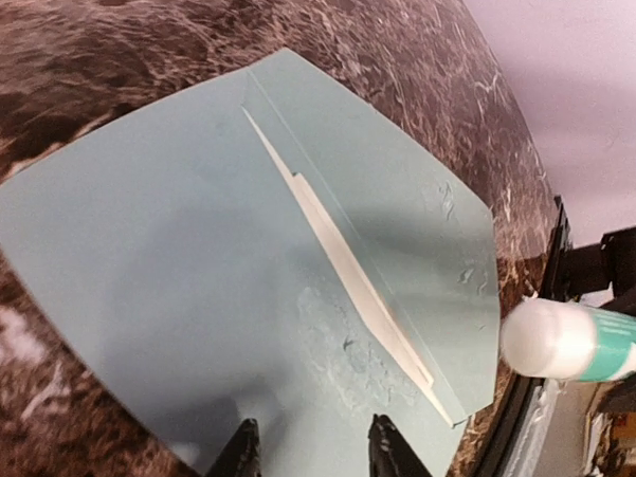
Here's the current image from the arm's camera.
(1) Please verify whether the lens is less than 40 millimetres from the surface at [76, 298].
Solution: no
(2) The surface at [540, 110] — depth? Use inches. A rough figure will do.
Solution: about 20 inches
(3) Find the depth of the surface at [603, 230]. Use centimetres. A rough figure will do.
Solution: about 52 centimetres
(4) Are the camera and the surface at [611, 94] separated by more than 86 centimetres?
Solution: no
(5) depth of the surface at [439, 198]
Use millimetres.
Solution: about 154 millimetres
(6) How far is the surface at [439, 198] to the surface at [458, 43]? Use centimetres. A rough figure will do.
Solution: about 30 centimetres
